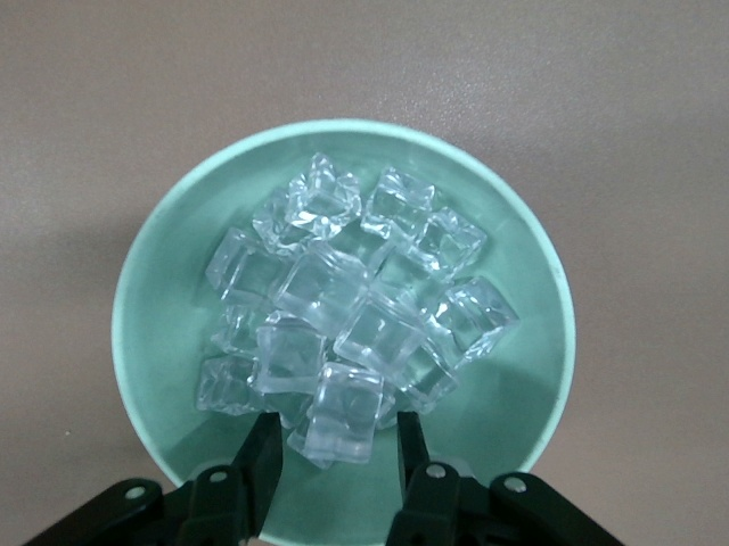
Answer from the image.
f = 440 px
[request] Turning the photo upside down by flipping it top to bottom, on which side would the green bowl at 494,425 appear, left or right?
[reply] Right.
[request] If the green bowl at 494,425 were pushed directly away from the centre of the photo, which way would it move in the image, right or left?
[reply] Right.
